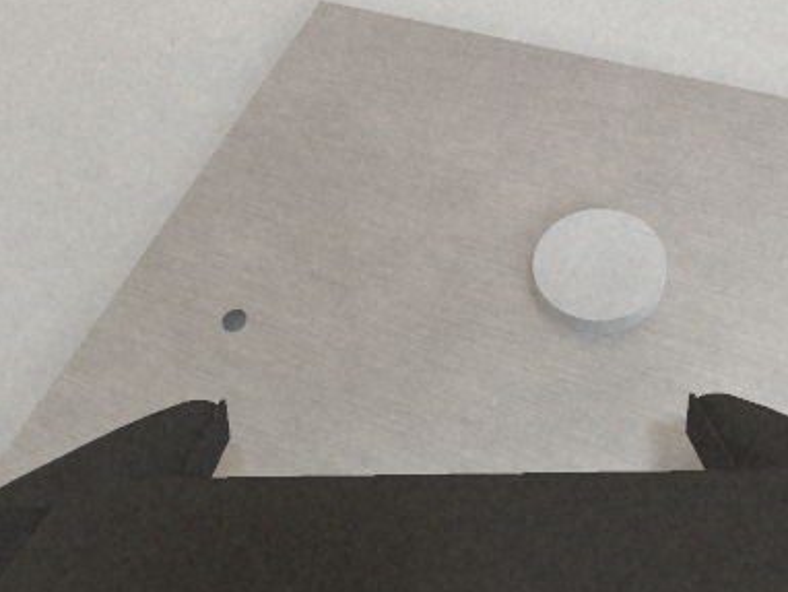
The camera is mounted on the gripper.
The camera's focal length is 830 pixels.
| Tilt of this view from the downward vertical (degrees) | 33 |
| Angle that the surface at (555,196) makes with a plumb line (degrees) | 90 |
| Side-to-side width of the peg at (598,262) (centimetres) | 3.0 |
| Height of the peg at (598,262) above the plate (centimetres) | 0.6 |
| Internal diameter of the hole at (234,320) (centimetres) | 0.6 |
